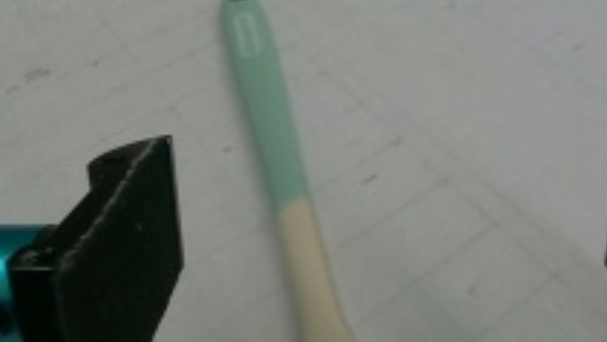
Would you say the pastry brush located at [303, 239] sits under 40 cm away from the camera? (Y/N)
Y
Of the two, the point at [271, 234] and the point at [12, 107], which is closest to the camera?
the point at [271, 234]
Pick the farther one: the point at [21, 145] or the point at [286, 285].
the point at [21, 145]
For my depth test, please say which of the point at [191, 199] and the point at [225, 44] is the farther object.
the point at [225, 44]
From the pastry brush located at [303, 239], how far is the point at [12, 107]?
about 11.6 cm
